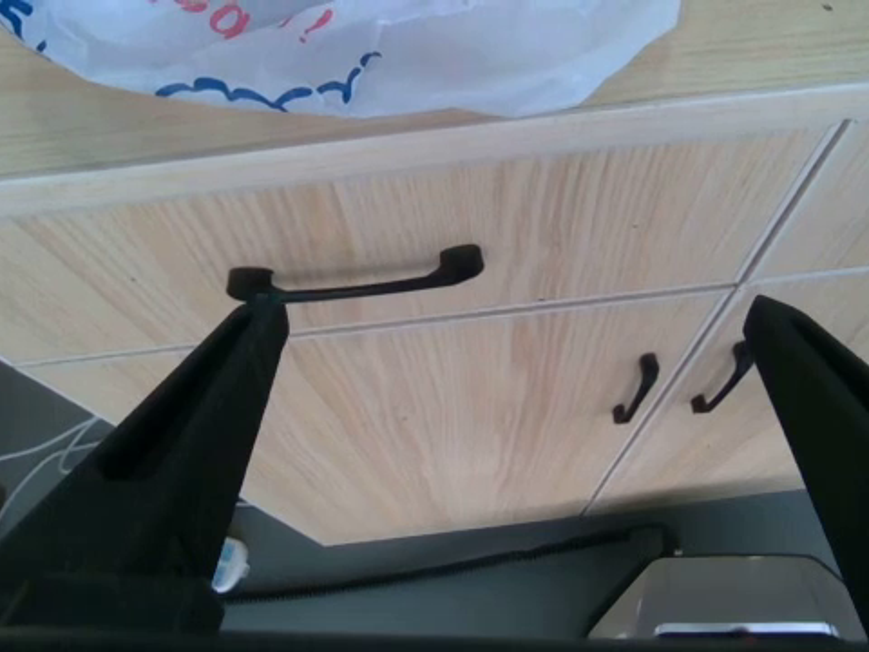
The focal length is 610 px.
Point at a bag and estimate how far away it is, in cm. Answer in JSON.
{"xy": [343, 57], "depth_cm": 18.7}
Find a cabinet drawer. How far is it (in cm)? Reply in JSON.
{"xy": [439, 428], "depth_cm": 53.8}
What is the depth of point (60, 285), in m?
0.30
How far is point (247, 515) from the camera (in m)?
1.03
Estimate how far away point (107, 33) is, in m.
0.17
